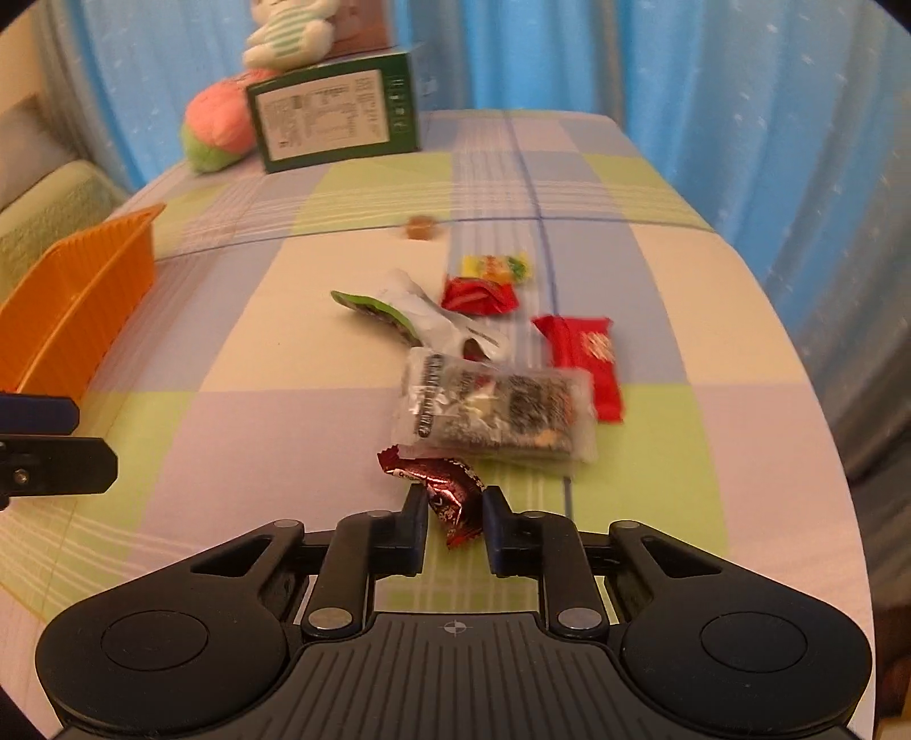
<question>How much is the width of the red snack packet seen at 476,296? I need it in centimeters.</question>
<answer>2.2 cm</answer>
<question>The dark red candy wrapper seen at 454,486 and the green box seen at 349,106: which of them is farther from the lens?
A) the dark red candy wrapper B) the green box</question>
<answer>B) the green box</answer>
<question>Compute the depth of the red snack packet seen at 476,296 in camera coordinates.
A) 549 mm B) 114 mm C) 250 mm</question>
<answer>C) 250 mm</answer>
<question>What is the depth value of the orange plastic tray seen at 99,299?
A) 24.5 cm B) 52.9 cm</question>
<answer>A) 24.5 cm</answer>
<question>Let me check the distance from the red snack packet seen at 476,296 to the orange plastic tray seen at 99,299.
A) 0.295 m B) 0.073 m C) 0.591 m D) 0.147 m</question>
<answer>A) 0.295 m</answer>
